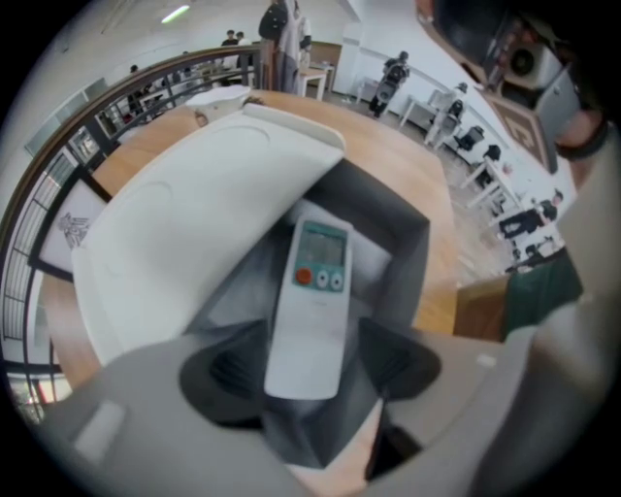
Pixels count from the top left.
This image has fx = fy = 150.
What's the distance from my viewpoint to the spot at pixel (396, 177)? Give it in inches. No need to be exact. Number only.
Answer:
10
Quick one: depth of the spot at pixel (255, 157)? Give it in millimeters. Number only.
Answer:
104
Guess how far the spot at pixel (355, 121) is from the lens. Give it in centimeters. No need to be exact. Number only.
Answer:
33
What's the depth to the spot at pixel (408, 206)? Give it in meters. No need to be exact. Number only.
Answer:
0.14
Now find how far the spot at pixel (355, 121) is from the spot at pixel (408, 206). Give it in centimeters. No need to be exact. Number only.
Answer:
38
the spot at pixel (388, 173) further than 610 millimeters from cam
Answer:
no
